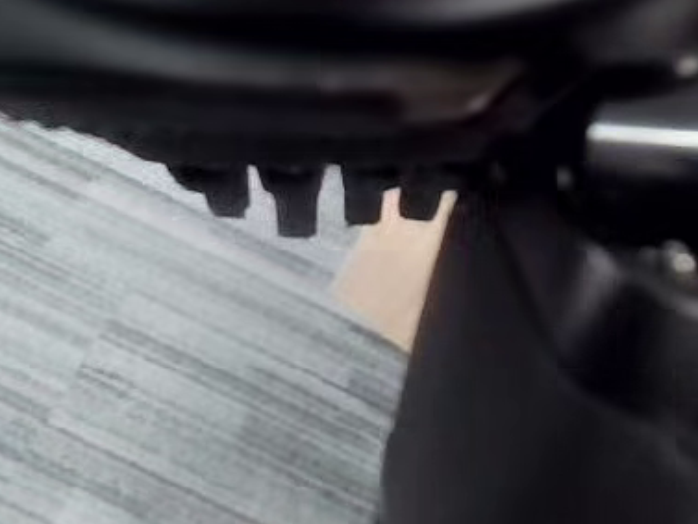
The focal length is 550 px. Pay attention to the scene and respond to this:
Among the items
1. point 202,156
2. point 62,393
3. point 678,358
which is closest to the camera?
point 678,358

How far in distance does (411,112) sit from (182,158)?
3.2 centimetres

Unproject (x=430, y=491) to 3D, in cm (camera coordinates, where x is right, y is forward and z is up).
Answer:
(1.1, 7.5, -3.1)

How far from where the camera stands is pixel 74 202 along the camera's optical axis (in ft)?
1.719

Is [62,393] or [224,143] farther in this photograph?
[62,393]

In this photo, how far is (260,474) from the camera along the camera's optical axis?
1.564 ft

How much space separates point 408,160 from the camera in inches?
2.46

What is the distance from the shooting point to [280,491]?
0.476 metres

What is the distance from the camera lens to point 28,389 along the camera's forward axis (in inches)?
18.40

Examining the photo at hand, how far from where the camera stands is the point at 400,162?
6.5 cm

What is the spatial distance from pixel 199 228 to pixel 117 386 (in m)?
0.161

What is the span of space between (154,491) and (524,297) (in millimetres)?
481

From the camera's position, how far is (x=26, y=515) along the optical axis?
1.445 feet

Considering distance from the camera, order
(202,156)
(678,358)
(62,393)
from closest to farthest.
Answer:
(678,358) < (202,156) < (62,393)

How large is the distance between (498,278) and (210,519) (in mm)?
474

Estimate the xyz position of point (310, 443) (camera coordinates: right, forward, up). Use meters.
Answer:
(-0.034, 0.492, -0.162)

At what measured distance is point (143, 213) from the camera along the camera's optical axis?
0.532 meters

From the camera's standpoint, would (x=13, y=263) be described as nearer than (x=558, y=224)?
No

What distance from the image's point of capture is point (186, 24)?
0.149 ft

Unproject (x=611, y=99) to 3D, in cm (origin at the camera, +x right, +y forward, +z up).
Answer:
(2.3, 4.7, 1.4)

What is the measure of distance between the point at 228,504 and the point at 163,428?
8.4 cm

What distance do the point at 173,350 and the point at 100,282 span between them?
93mm

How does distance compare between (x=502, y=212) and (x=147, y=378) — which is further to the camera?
(x=147, y=378)
